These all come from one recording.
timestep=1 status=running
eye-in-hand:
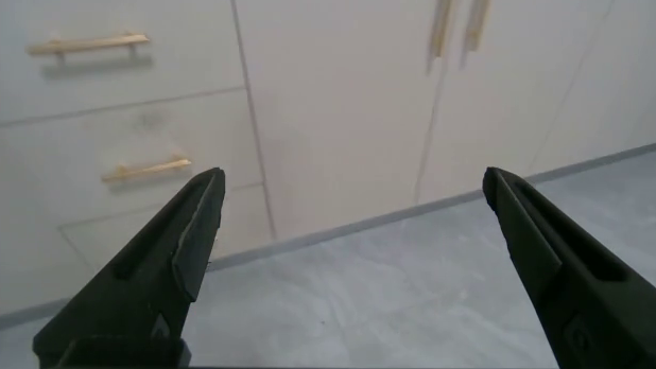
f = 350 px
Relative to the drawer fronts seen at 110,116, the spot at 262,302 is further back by 34.6 cm.
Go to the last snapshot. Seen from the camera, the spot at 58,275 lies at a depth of 76.2 cm.
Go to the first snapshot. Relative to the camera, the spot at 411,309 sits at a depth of 92.7 cm.
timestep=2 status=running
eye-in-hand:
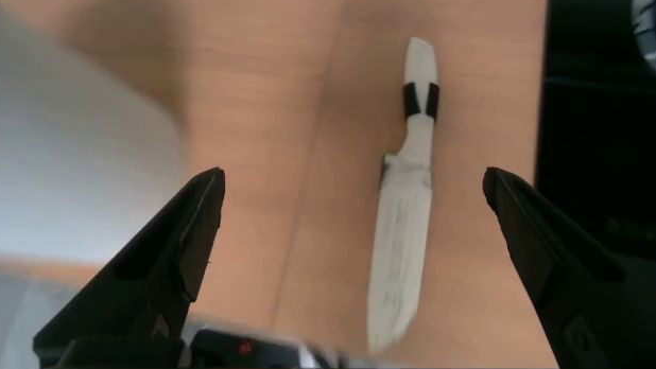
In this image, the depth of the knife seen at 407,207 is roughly 29.8 cm.
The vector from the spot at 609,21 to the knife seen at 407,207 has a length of 27.9 cm.
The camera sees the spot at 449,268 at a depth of 29.4 cm.
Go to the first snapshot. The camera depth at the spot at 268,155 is 74.0 cm.
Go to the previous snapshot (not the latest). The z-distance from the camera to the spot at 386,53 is 68.1 cm.
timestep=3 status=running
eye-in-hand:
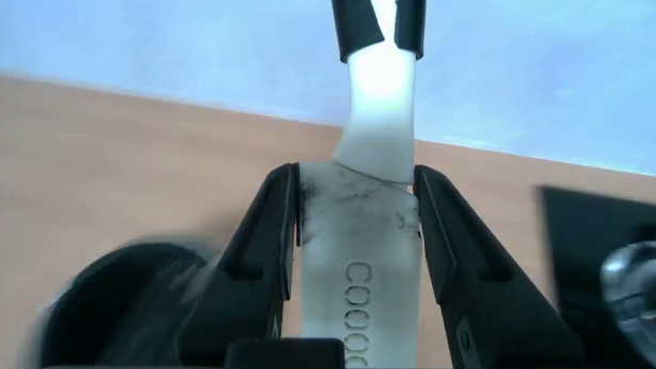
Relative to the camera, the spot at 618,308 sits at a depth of 44.5 cm.
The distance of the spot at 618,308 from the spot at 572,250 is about 9.1 cm.
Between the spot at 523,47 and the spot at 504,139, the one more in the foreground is the spot at 523,47.
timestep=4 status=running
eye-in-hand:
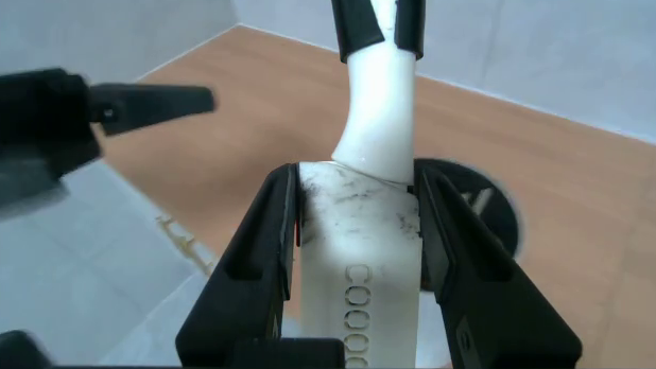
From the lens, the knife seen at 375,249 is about 12.5 cm away.
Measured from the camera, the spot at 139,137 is 79.7 cm away.
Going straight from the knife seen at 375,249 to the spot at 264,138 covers 63.6 cm.
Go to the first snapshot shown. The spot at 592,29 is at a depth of 83.6 cm.
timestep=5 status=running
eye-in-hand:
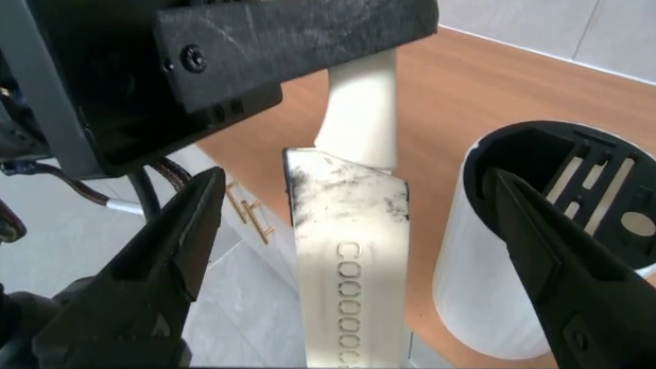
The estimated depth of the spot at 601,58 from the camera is 61.5 cm.
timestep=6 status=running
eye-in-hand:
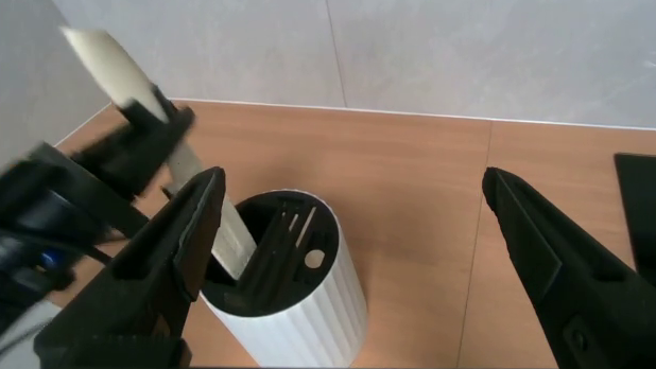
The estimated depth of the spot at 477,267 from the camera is 50.2 cm.
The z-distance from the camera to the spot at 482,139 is 67.4 cm.
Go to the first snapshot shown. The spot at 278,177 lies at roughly 79.3 cm from the camera.
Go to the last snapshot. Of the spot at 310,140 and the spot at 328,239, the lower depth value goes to the spot at 328,239.
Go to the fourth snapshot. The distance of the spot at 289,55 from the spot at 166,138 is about 41.6 cm.
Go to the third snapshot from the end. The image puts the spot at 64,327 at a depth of 107.7 cm.
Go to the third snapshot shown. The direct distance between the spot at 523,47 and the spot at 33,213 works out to 83.7 cm.
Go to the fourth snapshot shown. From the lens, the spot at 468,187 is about 33.1 cm away.
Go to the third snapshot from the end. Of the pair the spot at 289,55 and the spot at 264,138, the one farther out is the spot at 289,55.
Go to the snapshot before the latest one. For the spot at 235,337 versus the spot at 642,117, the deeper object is the spot at 235,337.
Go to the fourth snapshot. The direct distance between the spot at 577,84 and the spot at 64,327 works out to 148.7 cm.
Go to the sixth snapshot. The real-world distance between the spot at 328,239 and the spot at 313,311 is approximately 6.9 cm.
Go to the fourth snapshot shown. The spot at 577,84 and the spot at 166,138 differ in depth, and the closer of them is the spot at 577,84.
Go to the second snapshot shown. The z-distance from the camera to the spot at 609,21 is 33.6 cm.
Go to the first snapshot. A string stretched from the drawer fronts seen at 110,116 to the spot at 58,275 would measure 43.7 cm.
